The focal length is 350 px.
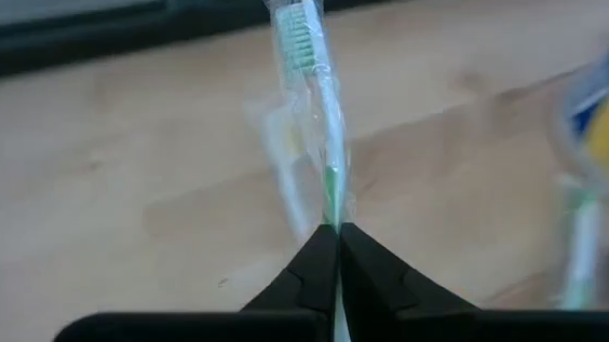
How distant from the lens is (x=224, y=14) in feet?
0.683

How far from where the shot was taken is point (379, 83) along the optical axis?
21.8 cm

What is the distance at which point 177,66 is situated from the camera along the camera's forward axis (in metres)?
0.203

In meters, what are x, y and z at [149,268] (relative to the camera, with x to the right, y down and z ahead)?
(-0.069, 0.043, 0.155)

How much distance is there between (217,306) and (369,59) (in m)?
0.170

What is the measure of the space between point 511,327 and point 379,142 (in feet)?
0.553

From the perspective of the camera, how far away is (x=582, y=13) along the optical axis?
0.911 ft

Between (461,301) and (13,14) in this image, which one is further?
(13,14)

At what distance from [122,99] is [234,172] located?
75 millimetres

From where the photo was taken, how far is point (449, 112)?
21.6 centimetres

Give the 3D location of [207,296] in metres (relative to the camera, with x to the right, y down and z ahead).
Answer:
(-0.042, 0.055, 0.153)

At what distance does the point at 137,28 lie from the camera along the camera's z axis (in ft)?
0.626

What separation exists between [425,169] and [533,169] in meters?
0.069

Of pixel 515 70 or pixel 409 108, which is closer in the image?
pixel 409 108

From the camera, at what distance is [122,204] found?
0.165 meters

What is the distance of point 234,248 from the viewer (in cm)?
16.3

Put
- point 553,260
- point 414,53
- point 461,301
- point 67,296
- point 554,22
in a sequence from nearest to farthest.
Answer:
1. point 461,301
2. point 67,296
3. point 553,260
4. point 414,53
5. point 554,22

